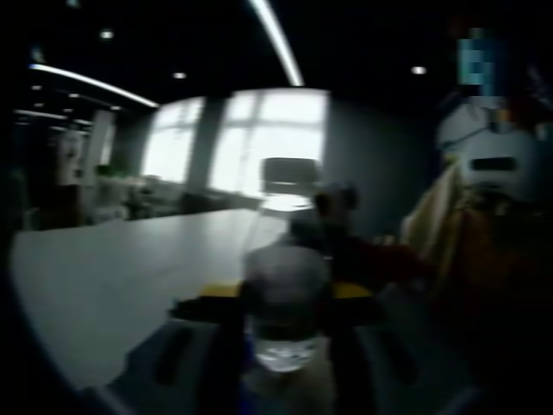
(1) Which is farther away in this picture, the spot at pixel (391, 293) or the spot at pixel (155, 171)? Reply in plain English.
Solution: That would be the spot at pixel (155, 171).
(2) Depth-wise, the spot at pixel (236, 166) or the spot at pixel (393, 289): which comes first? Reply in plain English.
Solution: Looks like the spot at pixel (393, 289).
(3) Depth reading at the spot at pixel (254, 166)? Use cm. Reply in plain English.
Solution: Approximately 257 cm.
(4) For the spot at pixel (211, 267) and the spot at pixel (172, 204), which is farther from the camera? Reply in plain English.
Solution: Looks like the spot at pixel (172, 204).
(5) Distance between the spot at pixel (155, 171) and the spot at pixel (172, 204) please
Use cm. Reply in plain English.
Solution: Just about 153 cm.
